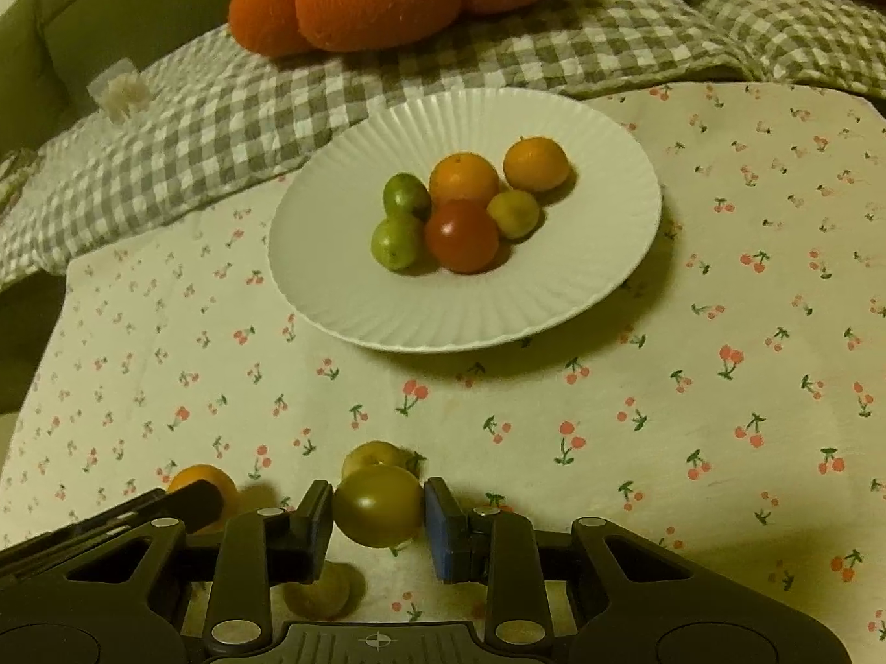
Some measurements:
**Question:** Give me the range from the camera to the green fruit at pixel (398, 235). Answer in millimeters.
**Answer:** 240 millimeters

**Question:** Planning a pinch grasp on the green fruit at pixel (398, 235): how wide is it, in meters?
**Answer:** 0.026 meters

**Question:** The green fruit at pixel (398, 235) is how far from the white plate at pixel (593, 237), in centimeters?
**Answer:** 9.8 centimeters

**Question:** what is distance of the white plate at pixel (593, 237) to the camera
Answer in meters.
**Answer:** 0.212 meters

